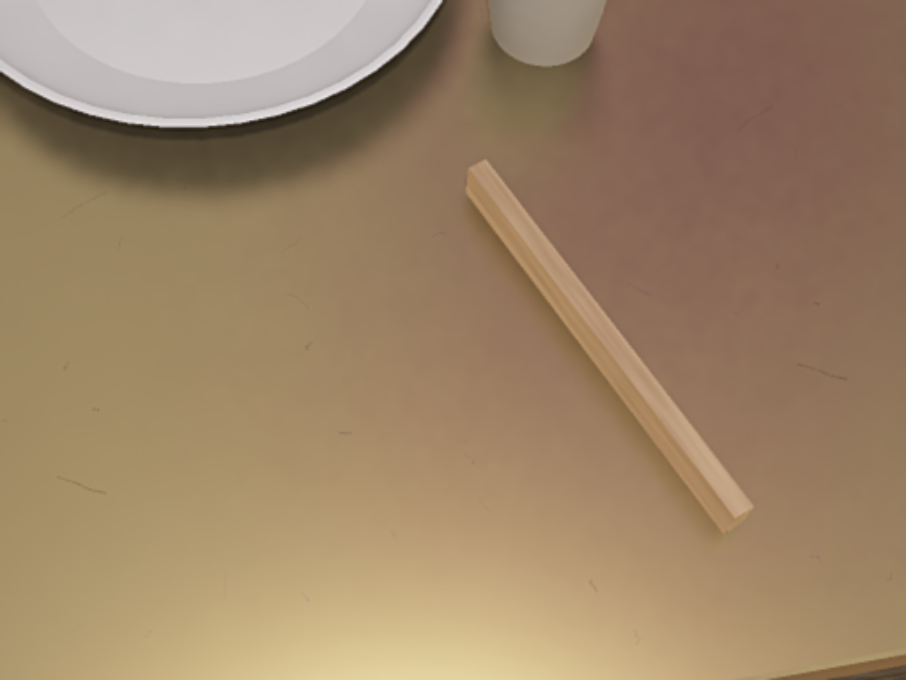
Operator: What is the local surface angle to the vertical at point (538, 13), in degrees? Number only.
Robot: 2
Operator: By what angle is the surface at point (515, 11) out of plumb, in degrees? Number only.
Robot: 2
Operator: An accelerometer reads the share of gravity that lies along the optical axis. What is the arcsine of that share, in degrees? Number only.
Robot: 63
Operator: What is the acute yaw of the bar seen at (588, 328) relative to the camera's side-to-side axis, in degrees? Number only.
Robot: 57
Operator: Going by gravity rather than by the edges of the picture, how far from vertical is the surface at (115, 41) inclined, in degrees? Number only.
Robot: 90
